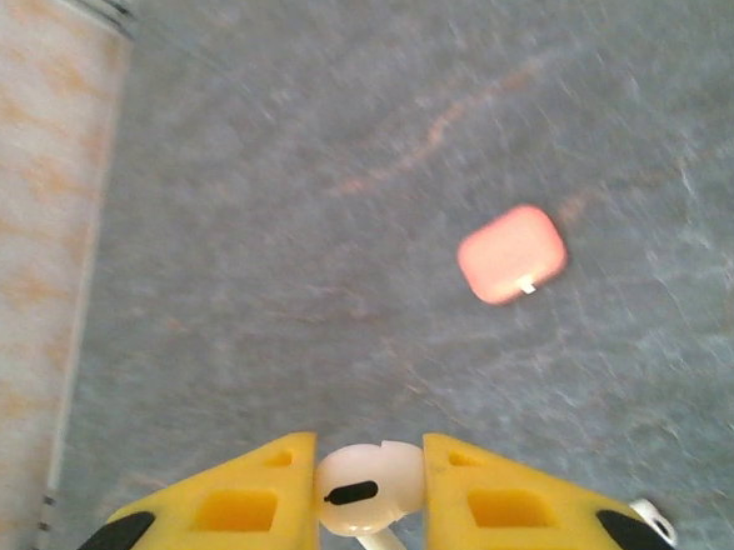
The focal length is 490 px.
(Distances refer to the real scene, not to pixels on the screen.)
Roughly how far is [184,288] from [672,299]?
16.08 inches

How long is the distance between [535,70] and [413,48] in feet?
0.338

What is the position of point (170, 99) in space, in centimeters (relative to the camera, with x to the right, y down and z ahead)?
(-22.1, -19.8, 55.0)

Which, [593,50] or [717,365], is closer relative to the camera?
[717,365]

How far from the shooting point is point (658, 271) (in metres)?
0.259

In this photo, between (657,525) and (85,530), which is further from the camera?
(85,530)

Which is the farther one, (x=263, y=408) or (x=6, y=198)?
(x=6, y=198)

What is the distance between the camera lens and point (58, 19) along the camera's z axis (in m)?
0.644

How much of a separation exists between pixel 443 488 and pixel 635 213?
252mm

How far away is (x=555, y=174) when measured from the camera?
0.978ft

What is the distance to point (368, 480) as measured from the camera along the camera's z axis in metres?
0.085

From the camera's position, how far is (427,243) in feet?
1.114

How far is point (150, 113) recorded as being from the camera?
569 millimetres

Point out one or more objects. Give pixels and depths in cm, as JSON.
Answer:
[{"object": "white earbud", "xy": [358, 491], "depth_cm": 8.4}]

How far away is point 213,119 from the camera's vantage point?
499 millimetres

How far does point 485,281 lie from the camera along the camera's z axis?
29.3 cm

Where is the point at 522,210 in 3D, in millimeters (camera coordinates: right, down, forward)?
(92, -38, 287)
